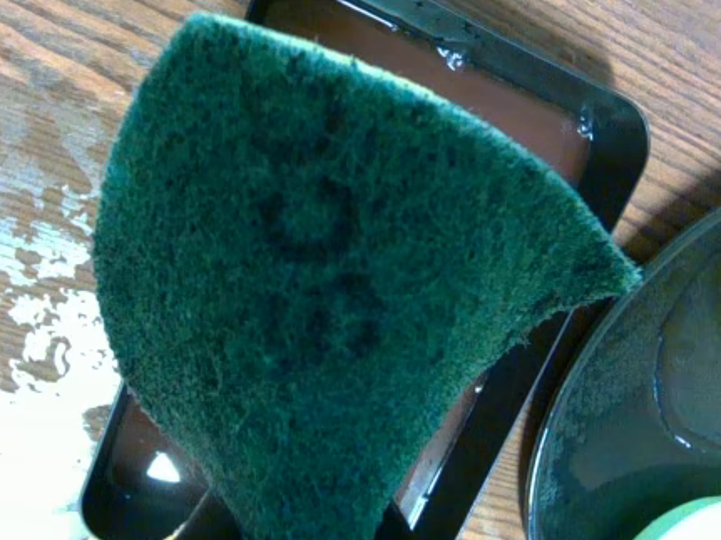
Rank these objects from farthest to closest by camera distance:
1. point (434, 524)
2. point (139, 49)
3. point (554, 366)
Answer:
point (554, 366) → point (434, 524) → point (139, 49)

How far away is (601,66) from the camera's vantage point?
11.38 inches

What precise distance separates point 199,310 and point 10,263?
8.61 inches

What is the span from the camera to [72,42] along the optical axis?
0.219 m

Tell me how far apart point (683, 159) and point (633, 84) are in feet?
0.176

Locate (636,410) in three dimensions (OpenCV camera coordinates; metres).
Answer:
(0.165, 0.085, 0.346)

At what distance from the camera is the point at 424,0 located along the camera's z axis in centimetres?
22.6

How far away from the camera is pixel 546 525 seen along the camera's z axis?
0.348 meters

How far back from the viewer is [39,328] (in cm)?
24.3

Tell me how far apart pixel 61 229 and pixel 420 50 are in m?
0.186

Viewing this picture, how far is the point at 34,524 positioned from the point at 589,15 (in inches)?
15.14

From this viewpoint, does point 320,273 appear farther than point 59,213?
No

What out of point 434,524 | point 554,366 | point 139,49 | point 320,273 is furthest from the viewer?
point 554,366

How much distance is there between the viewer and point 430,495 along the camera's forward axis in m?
0.309

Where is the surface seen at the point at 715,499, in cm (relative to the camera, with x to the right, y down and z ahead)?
(21.9, 14.3, 36.2)

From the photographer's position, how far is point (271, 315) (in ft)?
0.208

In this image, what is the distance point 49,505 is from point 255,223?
0.284 metres

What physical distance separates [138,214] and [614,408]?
1.113 feet

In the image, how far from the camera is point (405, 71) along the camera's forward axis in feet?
0.845

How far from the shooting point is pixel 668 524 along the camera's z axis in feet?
1.161

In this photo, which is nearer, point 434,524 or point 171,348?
point 171,348

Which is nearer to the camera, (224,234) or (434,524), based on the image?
(224,234)

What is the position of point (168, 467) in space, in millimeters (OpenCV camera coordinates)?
(-101, 103, 273)
